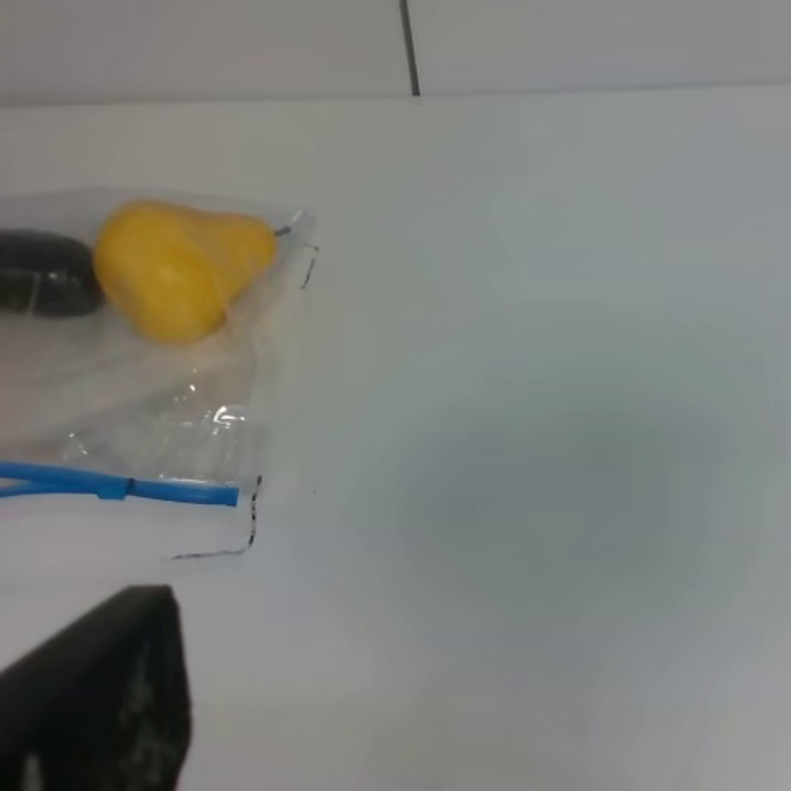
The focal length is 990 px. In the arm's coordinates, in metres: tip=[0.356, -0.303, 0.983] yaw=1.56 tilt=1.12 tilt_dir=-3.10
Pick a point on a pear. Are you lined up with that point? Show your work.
Pear: at (173, 262)
Where the gripper would land if it went straight down: below the picture
Offset right in the picture ≈ -0.200 m
Offset up in the picture ≈ 0.327 m
Picture right, in the arm's axes = (cos(yaw), sin(yaw)) = (cos(1.56), sin(1.56)) = (0.011, 1.000)
Picture up, in the arm's axes = (-sin(yaw), cos(yaw)) = (-1.000, 0.011)
Move = offset right × picture right + offset up × picture up = -0.200 × (0.011, 1.000) + 0.327 × (-1.000, 0.011) = (-0.329, -0.196) m
Target = tip + move = (0.356, -0.303) + (-0.329, -0.196) = (0.027, -0.499) m
Distance to move = √((-0.329)² + (-0.196)²) = 0.383 m
Lined up (within 0.02 m)? 0.383 ≥ 0.02, so no
